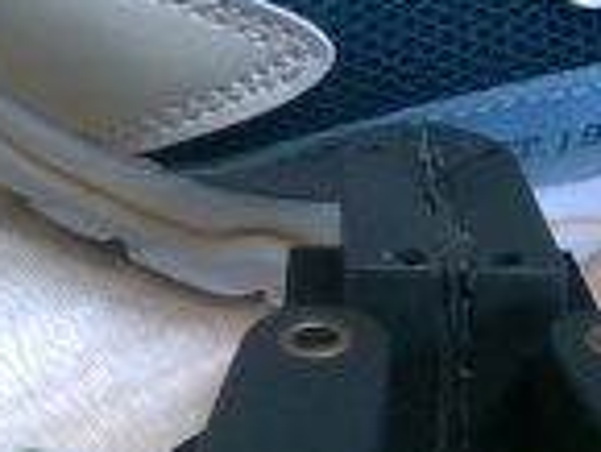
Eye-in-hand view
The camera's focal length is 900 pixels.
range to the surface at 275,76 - 106 mm.
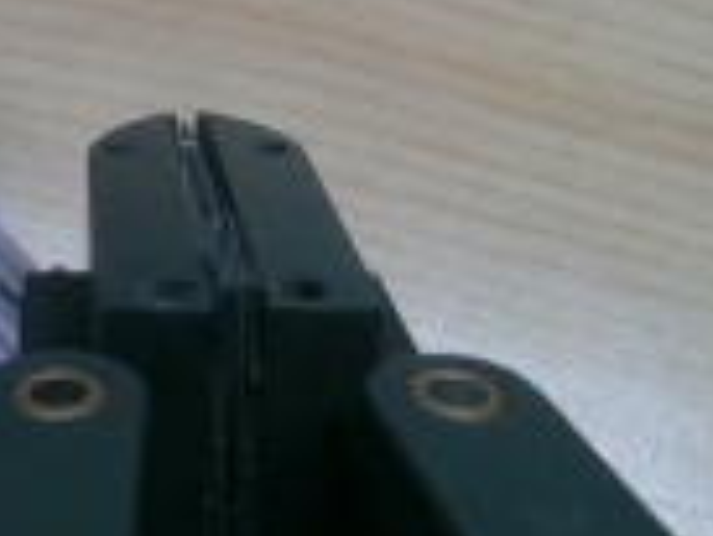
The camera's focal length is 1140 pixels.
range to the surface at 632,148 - 191 mm.
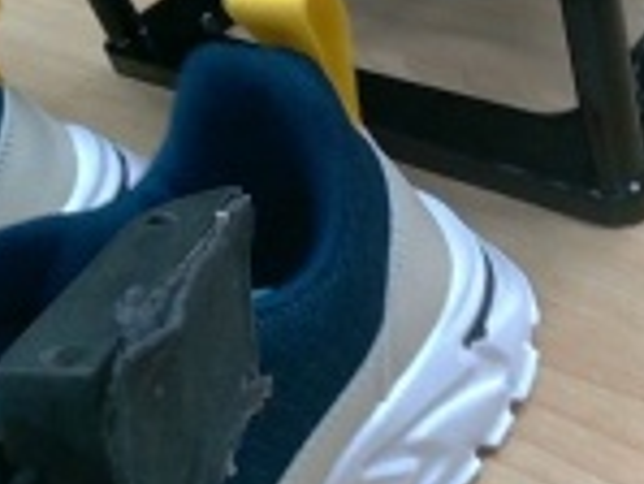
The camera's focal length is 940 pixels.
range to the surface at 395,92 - 341 mm.
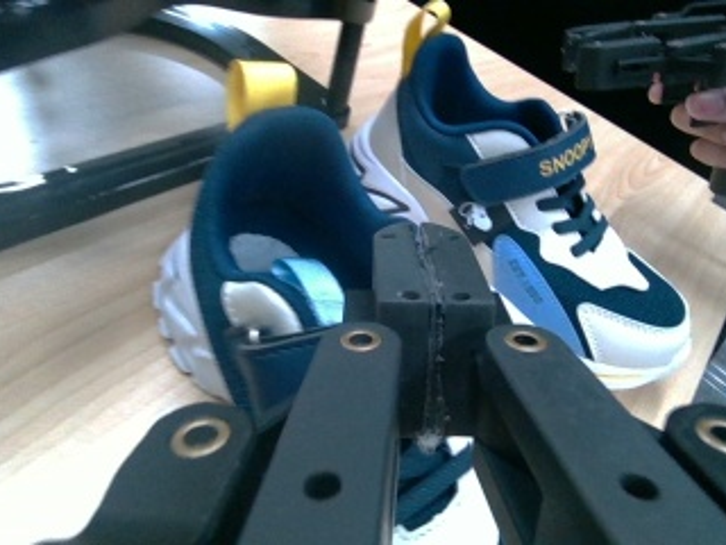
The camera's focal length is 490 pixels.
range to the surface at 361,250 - 187 mm.
